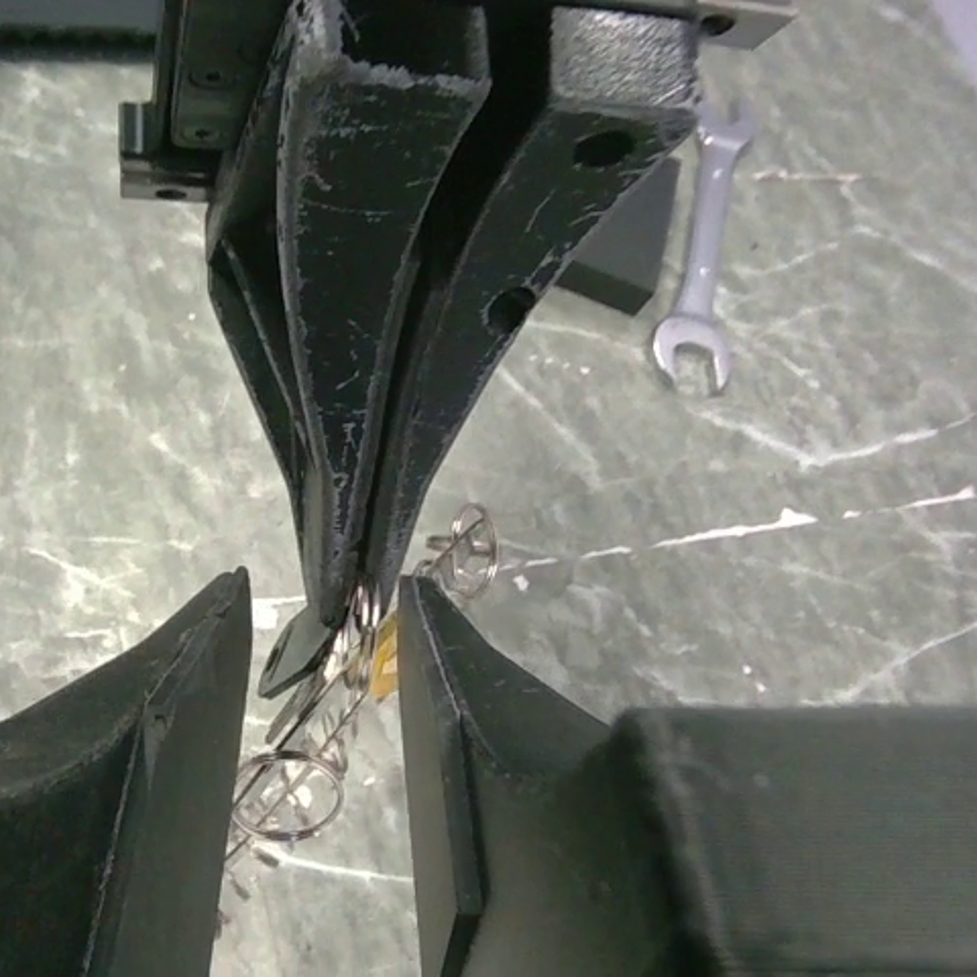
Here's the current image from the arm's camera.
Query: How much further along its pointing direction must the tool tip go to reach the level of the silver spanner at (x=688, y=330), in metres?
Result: 0.304
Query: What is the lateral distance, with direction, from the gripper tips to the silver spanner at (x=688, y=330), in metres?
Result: right: 0.189
